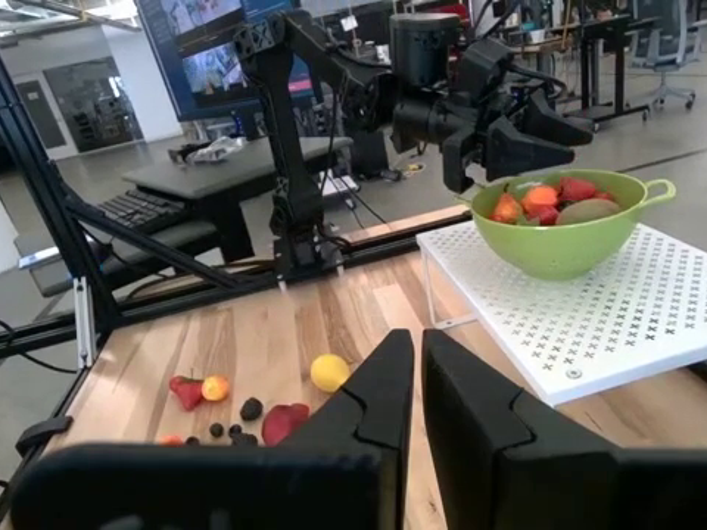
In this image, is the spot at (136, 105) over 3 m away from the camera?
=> Yes
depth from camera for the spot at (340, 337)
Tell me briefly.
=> About 0.68 m from the camera.
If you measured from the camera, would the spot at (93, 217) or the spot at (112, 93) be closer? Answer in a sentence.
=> The closer one is the spot at (93, 217).
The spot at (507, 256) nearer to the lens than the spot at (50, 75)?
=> Yes
